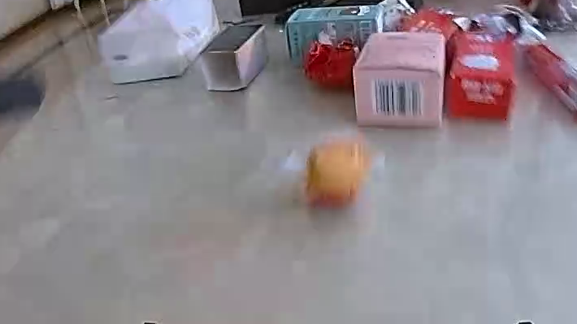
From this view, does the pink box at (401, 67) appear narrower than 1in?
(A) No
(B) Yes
(A) No
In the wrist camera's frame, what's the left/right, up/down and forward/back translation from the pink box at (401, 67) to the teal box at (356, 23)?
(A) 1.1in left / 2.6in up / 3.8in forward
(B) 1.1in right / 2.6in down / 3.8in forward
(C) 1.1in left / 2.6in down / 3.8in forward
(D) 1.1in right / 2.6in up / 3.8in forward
(A) 1.1in left / 2.6in up / 3.8in forward
